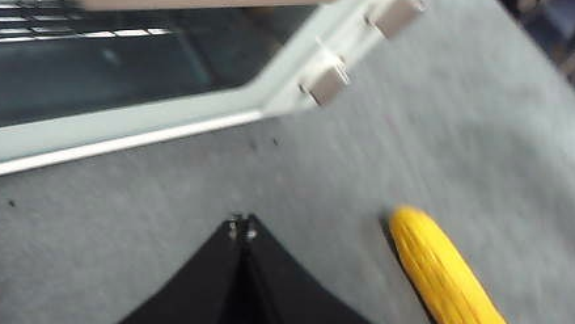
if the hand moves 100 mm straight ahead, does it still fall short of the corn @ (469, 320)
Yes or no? Yes
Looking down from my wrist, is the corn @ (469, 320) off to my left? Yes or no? No
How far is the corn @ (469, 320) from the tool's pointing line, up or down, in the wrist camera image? A correction of 219 mm down.
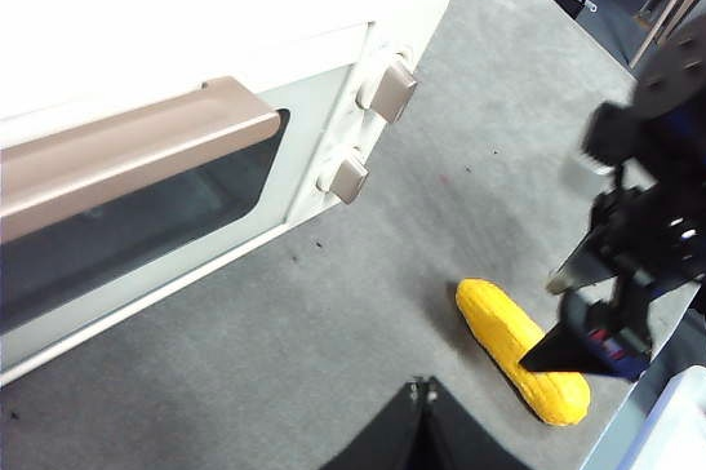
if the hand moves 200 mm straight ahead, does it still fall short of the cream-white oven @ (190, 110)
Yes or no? No
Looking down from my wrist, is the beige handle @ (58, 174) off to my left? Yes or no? Yes
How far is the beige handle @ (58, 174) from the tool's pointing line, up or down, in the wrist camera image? A correction of 39 mm up.
